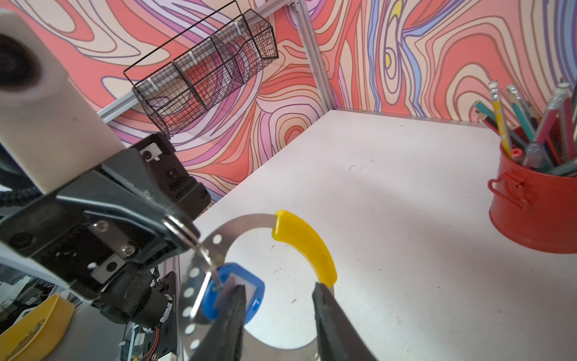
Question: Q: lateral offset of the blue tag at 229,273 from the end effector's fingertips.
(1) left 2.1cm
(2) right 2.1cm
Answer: 1

